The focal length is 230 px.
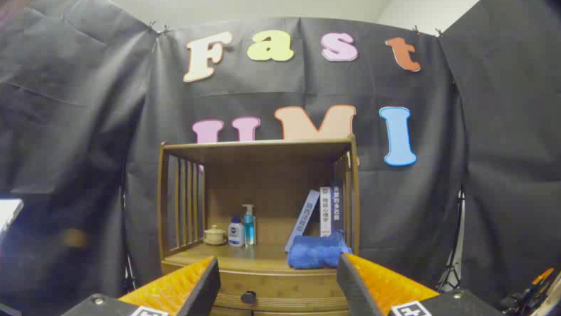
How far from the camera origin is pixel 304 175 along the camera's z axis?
938mm

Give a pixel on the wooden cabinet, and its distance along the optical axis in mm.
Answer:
[259, 260], 637 mm

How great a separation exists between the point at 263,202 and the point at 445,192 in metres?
0.879

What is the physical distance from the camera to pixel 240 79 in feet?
3.553

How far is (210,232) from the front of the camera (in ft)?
2.648

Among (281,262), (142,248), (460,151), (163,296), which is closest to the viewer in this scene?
(163,296)

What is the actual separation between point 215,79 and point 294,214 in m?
0.841

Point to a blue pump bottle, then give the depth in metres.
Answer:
[248, 224], 0.834 metres

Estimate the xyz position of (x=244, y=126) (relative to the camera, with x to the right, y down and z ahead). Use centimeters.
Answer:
(-16.4, -16.4, 102.9)

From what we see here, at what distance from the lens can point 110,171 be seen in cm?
81.4

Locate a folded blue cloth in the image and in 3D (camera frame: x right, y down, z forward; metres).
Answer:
(317, 253), at (0.095, 0.276, 0.539)

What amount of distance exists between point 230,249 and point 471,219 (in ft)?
3.787

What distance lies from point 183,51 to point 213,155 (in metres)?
0.880

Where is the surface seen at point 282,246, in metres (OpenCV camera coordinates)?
(0.007, 0.382, 0.820)

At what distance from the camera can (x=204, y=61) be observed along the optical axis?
112.1cm

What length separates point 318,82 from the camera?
1.059m

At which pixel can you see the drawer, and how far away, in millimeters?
[273,295], 507 millimeters

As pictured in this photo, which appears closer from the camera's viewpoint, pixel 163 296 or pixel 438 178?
pixel 163 296

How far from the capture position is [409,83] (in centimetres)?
103.4

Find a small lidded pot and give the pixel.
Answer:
(214, 235)

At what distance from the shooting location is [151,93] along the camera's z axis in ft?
3.420
